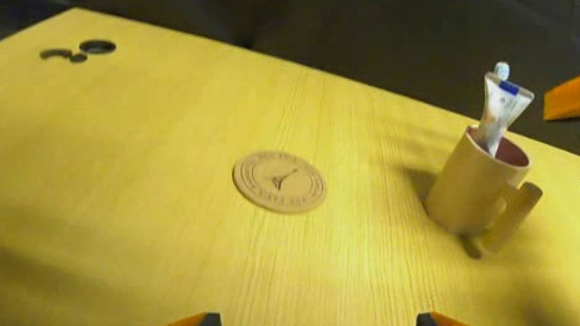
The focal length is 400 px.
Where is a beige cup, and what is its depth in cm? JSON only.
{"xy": [479, 189], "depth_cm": 35.7}
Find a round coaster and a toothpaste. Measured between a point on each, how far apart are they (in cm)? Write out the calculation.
Round coaster: pixel (279, 182), depth ≈ 36.8 cm
Toothpaste: pixel (497, 110), depth ≈ 34.1 cm
Offset across the image ≈ 21.2 cm
Depth offset = 36.8 - 34.1 = 2.7 cm
Straight-line distance = √(offset across the image² + depth offset²) = √(21.2² + 2.7²) = 21.4 cm
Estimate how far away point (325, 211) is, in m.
0.35
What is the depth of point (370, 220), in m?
0.36
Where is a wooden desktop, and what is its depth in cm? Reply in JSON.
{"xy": [28, 212], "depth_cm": 23.8}
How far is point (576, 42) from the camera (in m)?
0.53
